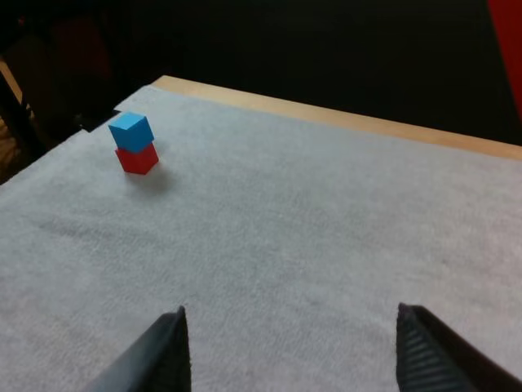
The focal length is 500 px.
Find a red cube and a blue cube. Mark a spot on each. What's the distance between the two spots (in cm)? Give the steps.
Red cube: at (139, 163), depth: about 72.6 cm
Blue cube: at (131, 131), depth: about 69.4 cm
Offset across the image: about 4.3 cm
Depth offset = 72.6 - 69.4 = 3.2 cm
Straight-line distance = sqrt(offset across the image^2 + depth offset^2) = sqrt(4.3^2 + 3.2^2) = 5.4 cm
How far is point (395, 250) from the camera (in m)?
0.55
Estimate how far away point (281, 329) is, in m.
0.50
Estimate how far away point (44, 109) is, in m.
2.10
